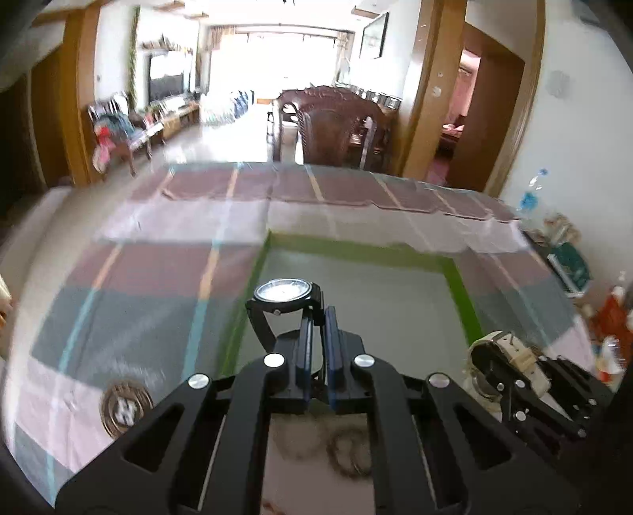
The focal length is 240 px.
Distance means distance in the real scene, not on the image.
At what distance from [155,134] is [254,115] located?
7.313ft

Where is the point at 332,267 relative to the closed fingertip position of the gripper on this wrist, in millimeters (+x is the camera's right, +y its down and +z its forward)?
(21, -12, 205)

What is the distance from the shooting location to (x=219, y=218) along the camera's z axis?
43.0 cm

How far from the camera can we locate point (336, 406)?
6.6 centimetres

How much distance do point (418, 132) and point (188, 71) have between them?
14.972 feet

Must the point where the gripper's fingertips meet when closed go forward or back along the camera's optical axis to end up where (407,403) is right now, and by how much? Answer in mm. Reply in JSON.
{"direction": "back", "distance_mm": 74}

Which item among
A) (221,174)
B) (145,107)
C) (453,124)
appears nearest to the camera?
(221,174)

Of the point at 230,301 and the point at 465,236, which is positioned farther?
the point at 465,236

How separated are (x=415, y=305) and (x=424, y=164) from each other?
7.119ft

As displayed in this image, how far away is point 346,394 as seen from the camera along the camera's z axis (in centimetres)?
6.6

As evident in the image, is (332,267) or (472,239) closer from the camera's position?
(332,267)

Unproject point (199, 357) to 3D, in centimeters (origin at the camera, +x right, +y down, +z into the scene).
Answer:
(-13.2, 12.0, 23.4)

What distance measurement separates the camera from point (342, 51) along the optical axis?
402.0cm

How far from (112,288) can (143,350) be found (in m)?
0.13

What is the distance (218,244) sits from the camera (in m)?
0.38

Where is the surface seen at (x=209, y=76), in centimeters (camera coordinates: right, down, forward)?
(-235.7, -381.7, 392.9)

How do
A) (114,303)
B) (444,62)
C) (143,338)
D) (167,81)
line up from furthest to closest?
1. (167,81)
2. (444,62)
3. (114,303)
4. (143,338)

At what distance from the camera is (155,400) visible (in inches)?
7.12

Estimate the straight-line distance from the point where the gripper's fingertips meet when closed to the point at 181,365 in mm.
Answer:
200

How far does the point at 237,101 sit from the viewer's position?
385.1 centimetres

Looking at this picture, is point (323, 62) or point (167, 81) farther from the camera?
point (323, 62)

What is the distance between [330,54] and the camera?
4048 millimetres

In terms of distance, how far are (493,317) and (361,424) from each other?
29.3 centimetres

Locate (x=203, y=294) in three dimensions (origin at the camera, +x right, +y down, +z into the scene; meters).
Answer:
(-0.153, 0.058, 0.301)

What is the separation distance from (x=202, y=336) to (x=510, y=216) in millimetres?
930

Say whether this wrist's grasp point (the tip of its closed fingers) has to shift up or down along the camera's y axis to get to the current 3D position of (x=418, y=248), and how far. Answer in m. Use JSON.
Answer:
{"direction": "up", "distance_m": 0.039}

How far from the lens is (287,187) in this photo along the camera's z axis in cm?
55.3
